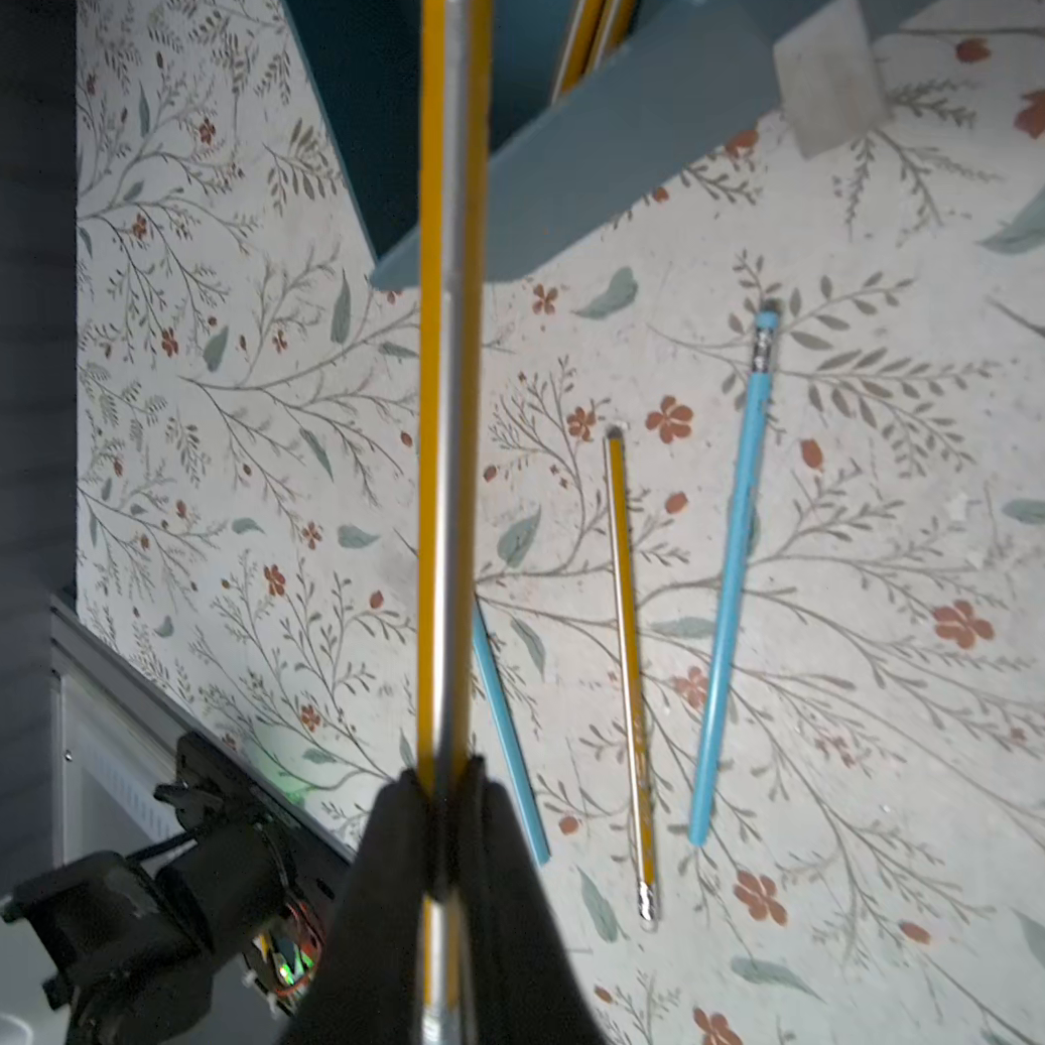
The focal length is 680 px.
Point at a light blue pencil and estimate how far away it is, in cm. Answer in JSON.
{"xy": [765, 320], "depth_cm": 22.3}
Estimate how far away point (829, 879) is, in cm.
23.7
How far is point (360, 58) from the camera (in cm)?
17.6
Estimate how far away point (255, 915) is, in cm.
39.5
